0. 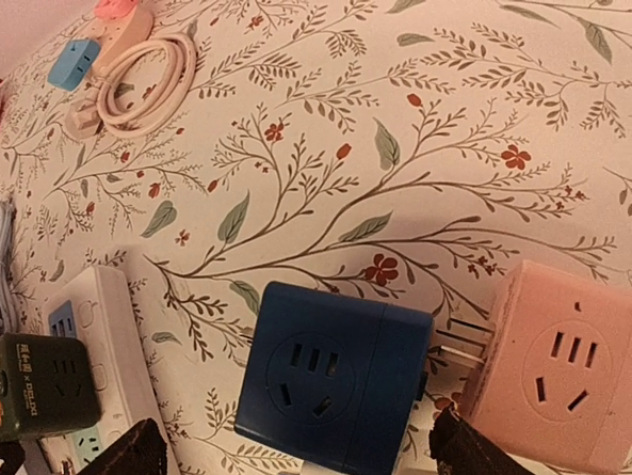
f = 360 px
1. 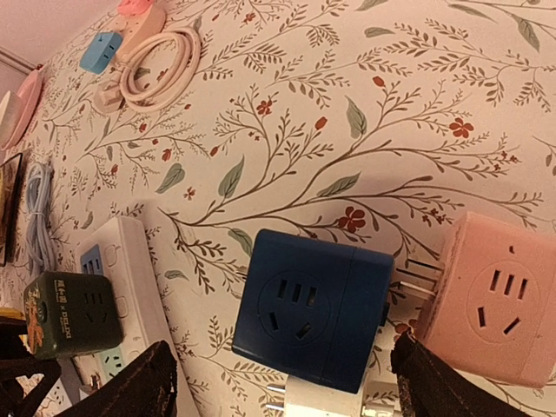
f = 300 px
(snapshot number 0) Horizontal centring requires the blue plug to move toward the right.
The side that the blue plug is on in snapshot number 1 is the left.
